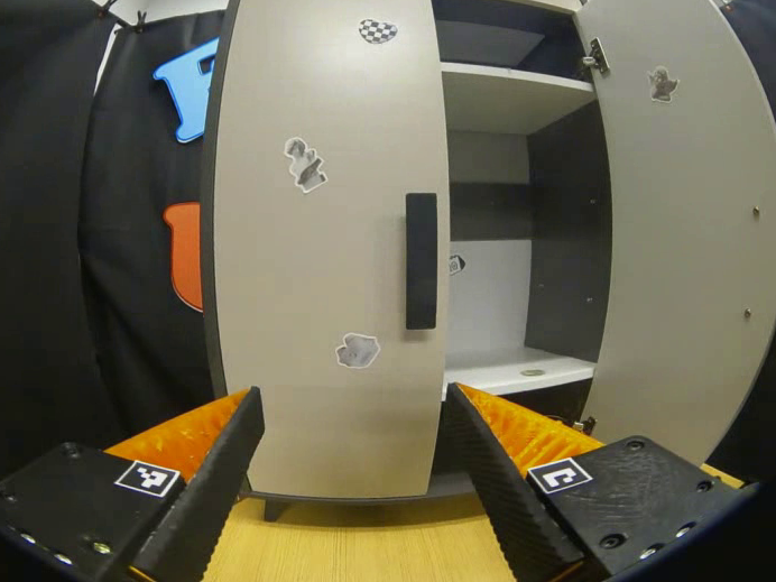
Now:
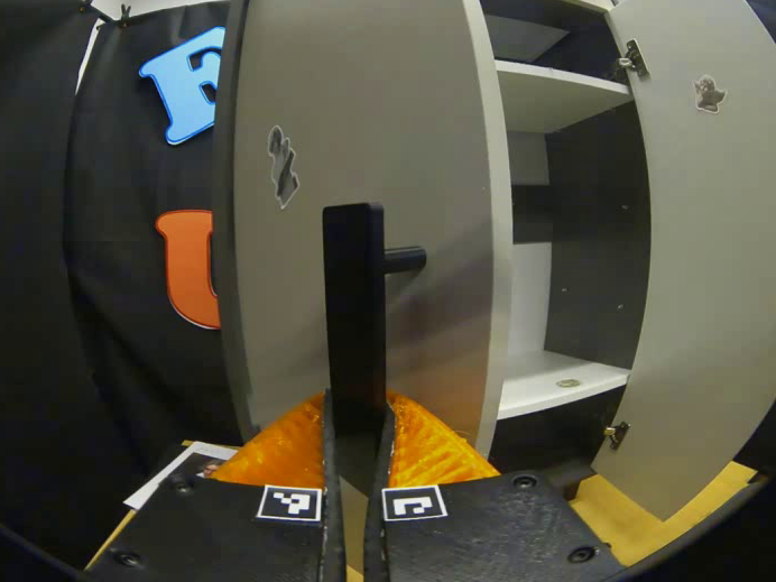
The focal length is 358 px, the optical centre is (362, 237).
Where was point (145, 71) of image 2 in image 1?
[158, 74]
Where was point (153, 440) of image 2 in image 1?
[146, 417]
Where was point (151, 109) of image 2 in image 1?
[164, 109]
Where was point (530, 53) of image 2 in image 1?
[514, 58]
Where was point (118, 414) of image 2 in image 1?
[117, 393]
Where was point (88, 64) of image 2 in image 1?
[106, 66]
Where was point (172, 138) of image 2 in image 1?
[181, 137]
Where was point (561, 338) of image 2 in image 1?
[538, 333]
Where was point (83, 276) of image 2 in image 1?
[94, 261]
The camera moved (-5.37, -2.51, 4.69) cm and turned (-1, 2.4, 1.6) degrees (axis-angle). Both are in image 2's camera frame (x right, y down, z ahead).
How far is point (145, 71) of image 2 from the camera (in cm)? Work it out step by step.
Match in image 1: (158, 74)
Lens distortion: too large to triangulate
Depth ≈ 69.2 cm
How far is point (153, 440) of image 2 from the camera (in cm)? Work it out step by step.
Match in image 1: (146, 417)
Lens distortion: too large to triangulate
Depth ≈ 63.7 cm
